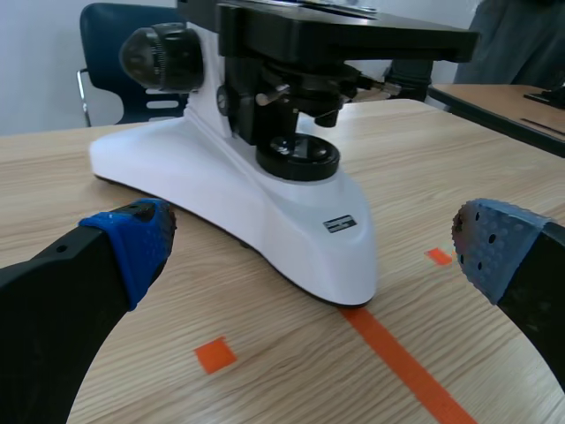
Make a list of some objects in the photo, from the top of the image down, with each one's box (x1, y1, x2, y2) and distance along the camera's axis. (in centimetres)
- white microscope: [90, 0, 478, 307], 27.0 cm
- dark blue chair: [77, 3, 187, 126], 94.5 cm
- orange tape: [426, 248, 452, 266], 31.5 cm
- orange tape: [339, 308, 477, 424], 20.4 cm
- orange tape: [194, 337, 237, 374], 20.8 cm

